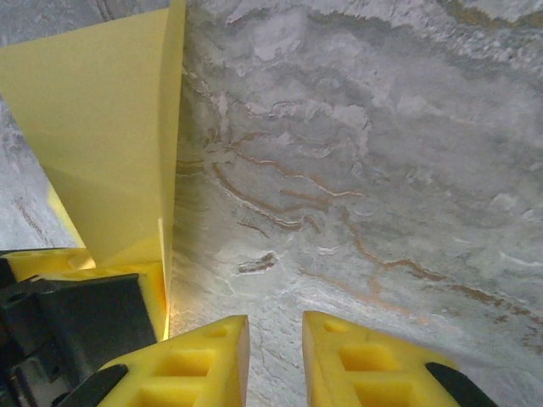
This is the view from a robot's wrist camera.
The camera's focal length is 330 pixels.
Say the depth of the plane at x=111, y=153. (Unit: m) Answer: 0.177
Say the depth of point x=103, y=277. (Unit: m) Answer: 0.136
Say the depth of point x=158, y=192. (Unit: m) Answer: 0.175
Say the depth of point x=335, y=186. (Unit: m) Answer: 0.117
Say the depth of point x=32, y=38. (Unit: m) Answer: 0.257
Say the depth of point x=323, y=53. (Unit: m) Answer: 0.112
